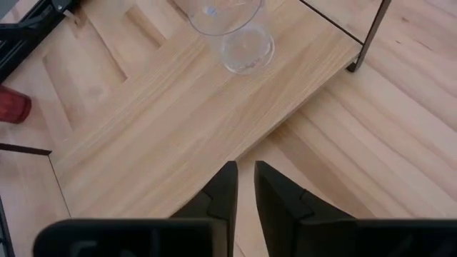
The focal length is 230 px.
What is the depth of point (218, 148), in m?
0.27
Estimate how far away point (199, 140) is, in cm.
27.7
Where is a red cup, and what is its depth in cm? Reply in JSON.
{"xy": [15, 101], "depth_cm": 44.5}
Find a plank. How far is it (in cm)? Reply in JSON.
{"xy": [186, 116], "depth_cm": 29.0}
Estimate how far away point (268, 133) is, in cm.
25.6
